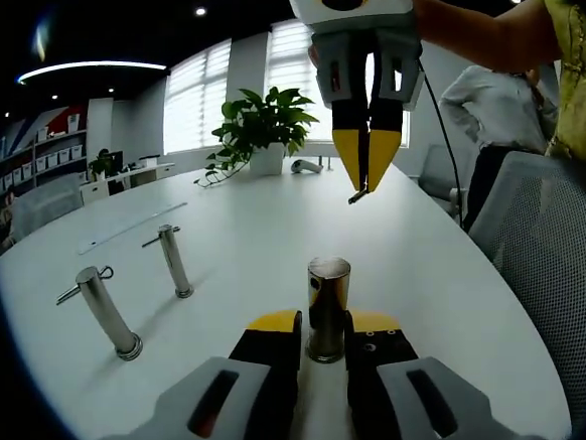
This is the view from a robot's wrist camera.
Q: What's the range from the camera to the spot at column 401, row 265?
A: Maybe 0.196 meters.
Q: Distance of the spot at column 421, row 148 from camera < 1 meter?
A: No
